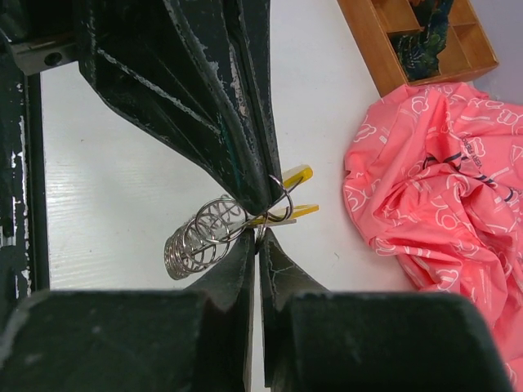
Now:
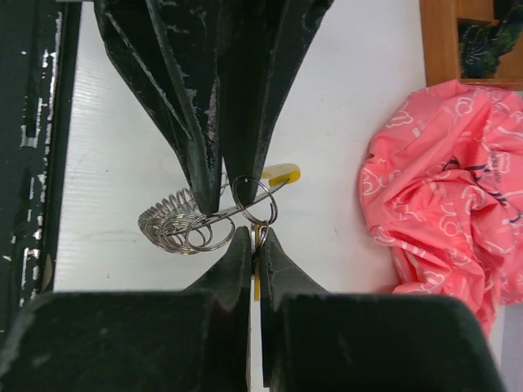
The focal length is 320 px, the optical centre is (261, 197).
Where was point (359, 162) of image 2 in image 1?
[339, 181]
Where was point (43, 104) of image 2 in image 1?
[17, 201]
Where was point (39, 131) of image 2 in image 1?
[16, 229]
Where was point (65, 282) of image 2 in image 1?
hidden
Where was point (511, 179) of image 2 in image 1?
[491, 160]
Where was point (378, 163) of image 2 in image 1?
[357, 177]
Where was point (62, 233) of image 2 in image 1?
hidden
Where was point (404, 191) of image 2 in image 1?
[390, 197]
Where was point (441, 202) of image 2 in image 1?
[430, 198]
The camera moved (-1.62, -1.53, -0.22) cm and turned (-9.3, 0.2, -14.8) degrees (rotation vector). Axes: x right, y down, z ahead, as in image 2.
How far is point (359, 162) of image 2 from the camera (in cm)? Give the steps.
Match in image 1: (339, 181)
Lens distortion: small
With the camera's turn undone = (339, 181) rotated by (9.3, -0.2, 14.8) degrees = (347, 150)
Disparity in x = 347 - 359 = -12 px
Pixels from centre = 347 - 261 = 86 px
Depth = (focal length * move right - pixels from centre * move ahead) / disparity = (320 * (-1.62) - 86 * (-0.22)) / (-12) = (-518.4 - (-18.92)) / (-12) = -499.48 / (-12) = 41.6 cm
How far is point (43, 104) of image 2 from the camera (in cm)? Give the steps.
Match in image 1: (17, 201)
Lens distortion: small
With the camera's turn undone = (17, 201) rotated by (9.3, -0.2, 14.8) degrees = (23, 84)
Disparity in x = 23 - 43 = -20 px
Pixels from centre = 23 - 261 = -238 px
Depth = (focal length * move right - pixels from centre * move ahead) / disparity = (320 * (-1.62) - (-238) * (-0.22)) / (-20) = (-518.4 - 52.36) / (-20) = -570.76 / (-20) = 28.5 cm
